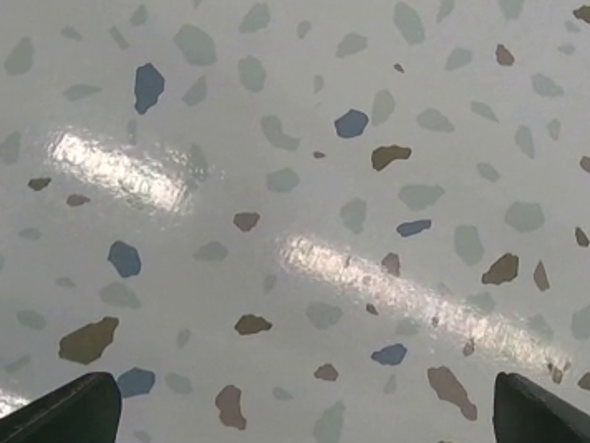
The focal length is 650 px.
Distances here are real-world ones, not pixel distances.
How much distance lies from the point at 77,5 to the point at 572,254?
0.245 metres

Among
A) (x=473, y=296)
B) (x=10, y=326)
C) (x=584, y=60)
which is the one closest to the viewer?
(x=10, y=326)

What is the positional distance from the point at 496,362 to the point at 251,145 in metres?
0.146

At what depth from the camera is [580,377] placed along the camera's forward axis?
28.7 centimetres

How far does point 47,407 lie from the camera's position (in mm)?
120

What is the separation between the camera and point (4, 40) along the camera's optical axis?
0.922ft

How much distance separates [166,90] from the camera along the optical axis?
285 millimetres

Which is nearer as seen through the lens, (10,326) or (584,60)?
(10,326)

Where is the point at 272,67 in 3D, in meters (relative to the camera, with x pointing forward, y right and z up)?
(0.292, -0.009, 0.067)

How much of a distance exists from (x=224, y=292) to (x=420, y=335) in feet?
0.289

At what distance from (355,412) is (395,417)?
0.059ft

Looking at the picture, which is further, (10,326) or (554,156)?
(554,156)

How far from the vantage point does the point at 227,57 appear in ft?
0.953

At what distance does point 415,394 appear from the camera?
278mm

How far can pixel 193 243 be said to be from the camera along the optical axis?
10.92 inches

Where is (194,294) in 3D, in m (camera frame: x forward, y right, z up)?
(0.274, -0.042, -0.031)

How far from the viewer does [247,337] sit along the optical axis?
0.274 meters

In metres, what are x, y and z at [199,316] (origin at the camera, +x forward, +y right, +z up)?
(0.273, -0.040, -0.040)

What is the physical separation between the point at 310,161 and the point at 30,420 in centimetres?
19.3

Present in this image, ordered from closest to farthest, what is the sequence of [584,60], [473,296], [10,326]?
1. [10,326]
2. [473,296]
3. [584,60]

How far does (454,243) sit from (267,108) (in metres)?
0.102

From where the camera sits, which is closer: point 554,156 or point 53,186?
point 53,186

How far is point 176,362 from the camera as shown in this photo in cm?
26.9
